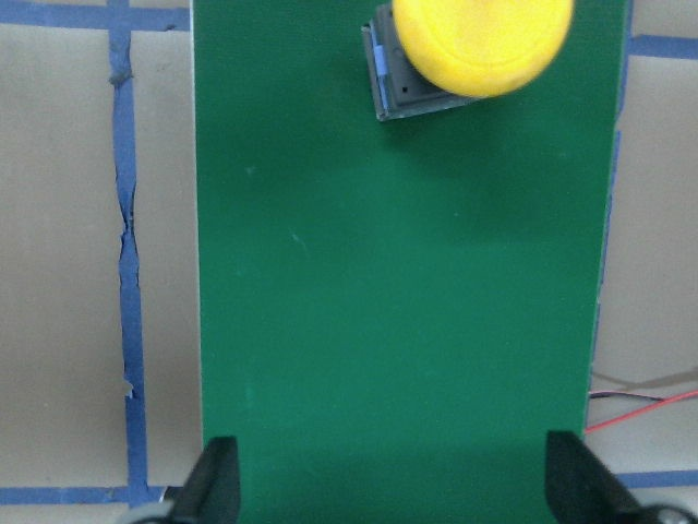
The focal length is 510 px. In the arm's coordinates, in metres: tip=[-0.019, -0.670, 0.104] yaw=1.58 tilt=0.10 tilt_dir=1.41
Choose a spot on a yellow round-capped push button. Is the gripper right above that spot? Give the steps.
Yellow round-capped push button: pixel (476, 48)
Going straight down, the gripper lands at: (374, 402)
Offset right in the image: about 0.015 m
Offset up in the image: about 0.110 m
Image right, in the arm's axes = (cos(yaw), sin(yaw)) = (cos(1.58), sin(1.58)) = (-0.009, 1.000)
Image up, in the arm's axes = (-sin(yaw), cos(yaw)) = (-1.000, -0.009)
Move = offset right * image right + offset up * image up = 0.015 * (-0.009, 1.000) + 0.110 * (-1.000, -0.009) = (-0.110, 0.014) m
Target = tip + move = (-0.019, -0.670) + (-0.110, 0.014) = (-0.129, -0.656) m
Length of the move = sqrt((-0.110)^2 + 0.014^2) = 0.111 m
Lined up (within 0.02 m)? 0.111 >= 0.02, so no
